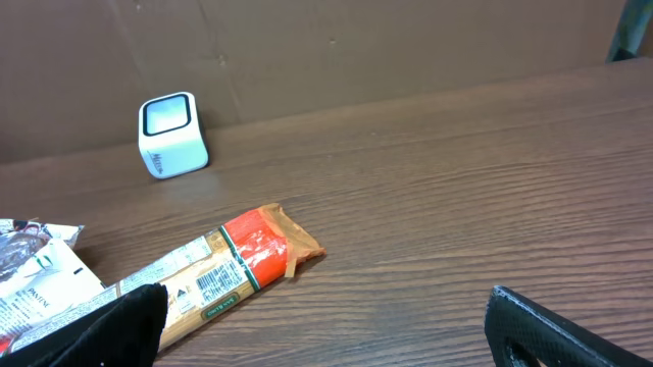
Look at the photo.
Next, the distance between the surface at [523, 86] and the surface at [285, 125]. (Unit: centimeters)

42.1

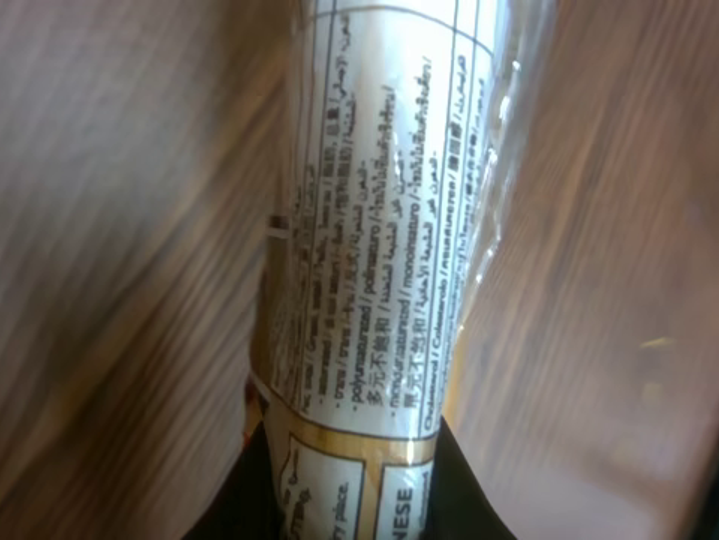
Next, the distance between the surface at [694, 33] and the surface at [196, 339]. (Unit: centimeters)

32.1

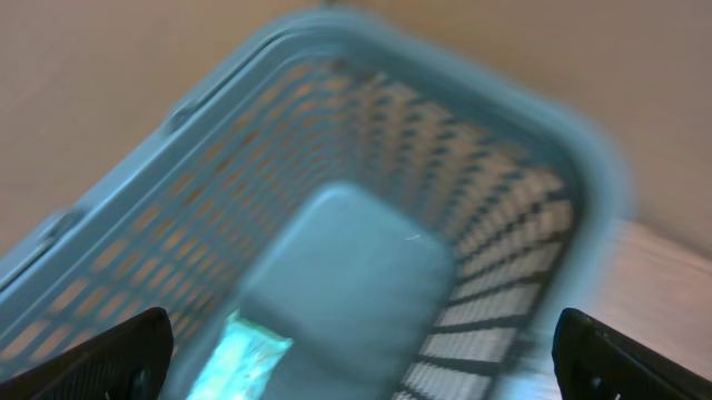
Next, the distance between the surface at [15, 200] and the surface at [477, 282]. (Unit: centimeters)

45.3

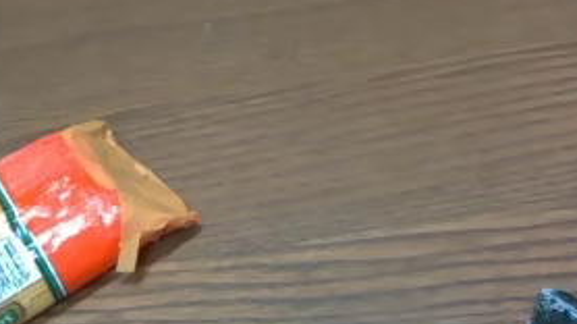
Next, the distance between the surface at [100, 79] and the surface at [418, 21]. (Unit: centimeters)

21.4

